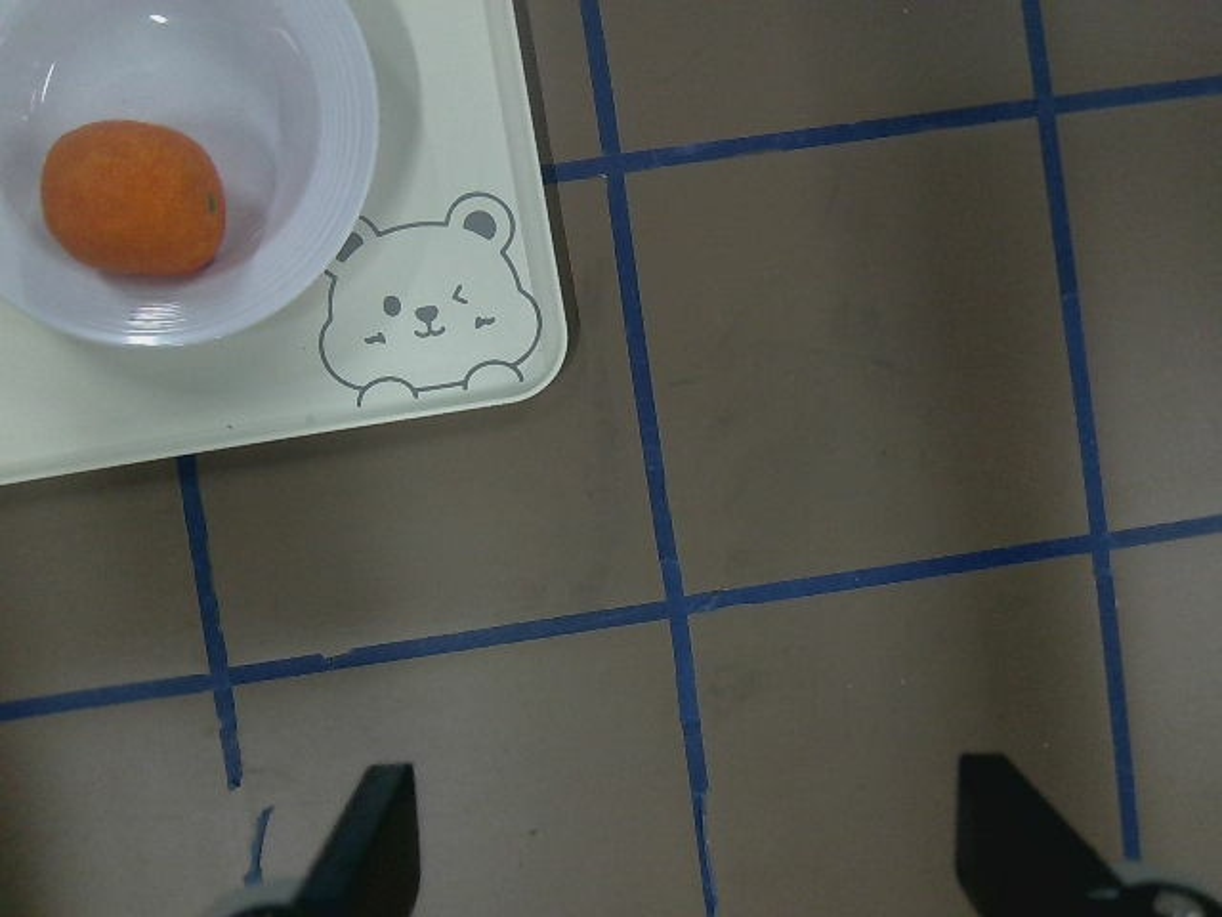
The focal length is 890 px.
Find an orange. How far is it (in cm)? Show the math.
Pixel: (134, 195)
Opposite edges: (133, 121), (133, 274)
Size in the image = 274 - 121 = 153 px
Real size ≈ 6.9 cm
Depth = focal length · real size / size in the image = 890 · 6.9 / 153 = 40.1 cm
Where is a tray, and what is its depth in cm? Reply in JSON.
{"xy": [434, 316], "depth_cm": 46.7}
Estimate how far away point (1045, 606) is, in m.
0.488
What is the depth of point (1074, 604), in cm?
48.8
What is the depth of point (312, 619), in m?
0.467
